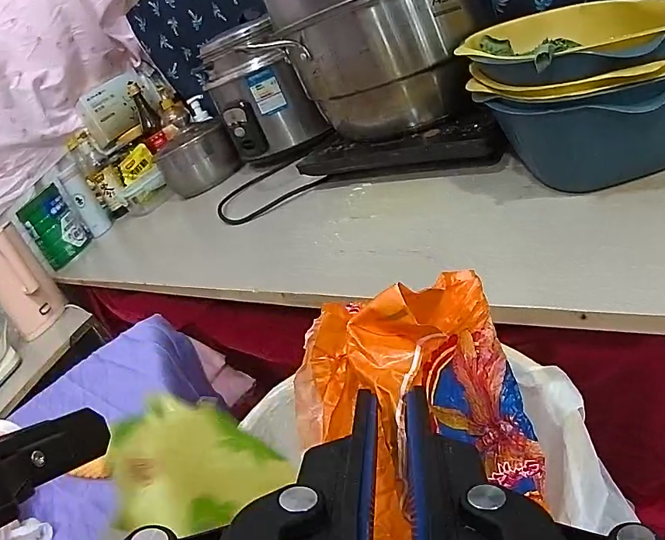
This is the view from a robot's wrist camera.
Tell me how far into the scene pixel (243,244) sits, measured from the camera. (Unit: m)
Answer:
The depth is 0.612 metres.
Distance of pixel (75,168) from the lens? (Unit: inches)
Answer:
Its depth is about 41.7 inches.
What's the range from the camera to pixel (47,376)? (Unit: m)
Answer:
Maybe 0.791 metres.
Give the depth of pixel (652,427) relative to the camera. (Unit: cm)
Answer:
The camera is 42.3 centimetres from pixel (652,427).
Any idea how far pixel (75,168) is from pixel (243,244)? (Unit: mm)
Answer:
It comes to 728 millimetres.
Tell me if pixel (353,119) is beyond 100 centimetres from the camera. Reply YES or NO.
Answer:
NO
